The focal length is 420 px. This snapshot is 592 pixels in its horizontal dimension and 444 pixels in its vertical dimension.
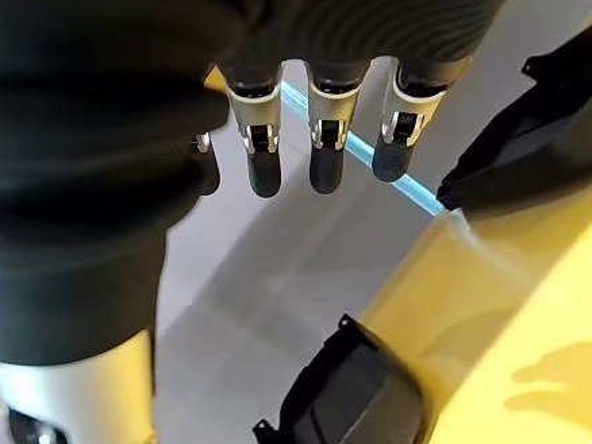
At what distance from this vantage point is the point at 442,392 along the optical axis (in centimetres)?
25.6

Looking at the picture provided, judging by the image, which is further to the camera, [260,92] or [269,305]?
[269,305]

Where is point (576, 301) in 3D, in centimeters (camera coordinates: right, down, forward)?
(13.8, 3.9, 20.7)

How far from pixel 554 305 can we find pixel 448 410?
0.082 m

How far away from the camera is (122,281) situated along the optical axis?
6.1cm

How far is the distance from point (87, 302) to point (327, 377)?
1.325 feet

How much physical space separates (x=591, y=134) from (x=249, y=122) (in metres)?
0.214

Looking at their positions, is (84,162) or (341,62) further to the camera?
(341,62)

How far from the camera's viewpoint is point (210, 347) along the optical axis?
0.767 meters

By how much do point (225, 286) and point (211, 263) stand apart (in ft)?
0.158

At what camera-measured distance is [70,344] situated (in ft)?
0.205

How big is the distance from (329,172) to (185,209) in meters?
0.135

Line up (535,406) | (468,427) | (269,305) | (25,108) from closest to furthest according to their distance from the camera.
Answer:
(25,108) < (535,406) < (468,427) < (269,305)

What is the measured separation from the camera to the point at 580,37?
36.1 cm

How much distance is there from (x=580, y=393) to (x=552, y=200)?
19.1cm

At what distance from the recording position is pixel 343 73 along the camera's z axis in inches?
5.89

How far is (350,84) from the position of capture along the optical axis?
157 millimetres

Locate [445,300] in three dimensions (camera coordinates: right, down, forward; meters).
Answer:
(0.128, 0.067, 0.359)

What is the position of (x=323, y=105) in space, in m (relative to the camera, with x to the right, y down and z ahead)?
(0.011, -0.044, 0.166)

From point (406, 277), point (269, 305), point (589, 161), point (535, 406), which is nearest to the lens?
point (535, 406)

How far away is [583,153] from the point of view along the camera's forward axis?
26.7 cm

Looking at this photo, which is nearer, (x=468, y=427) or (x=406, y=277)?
(x=468, y=427)

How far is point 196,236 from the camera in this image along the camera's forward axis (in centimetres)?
77.2
